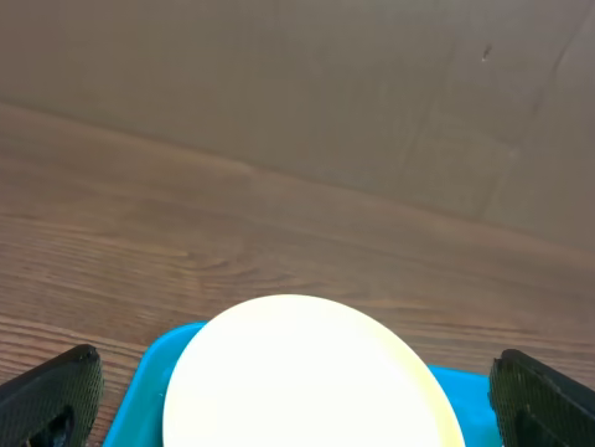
pointing at the pale yellow plate near (298, 374): required horizontal and vertical move
Jog 0.0 cm to the right and 15.2 cm down.
Robot, is the turquoise tray near (462, 390) under 10 cm from your finger tips? True or false?
False
how far forward along the gripper's pointing direction is the pale yellow plate near (298, 374) relative to the finger tips
Something like 14.2 cm.
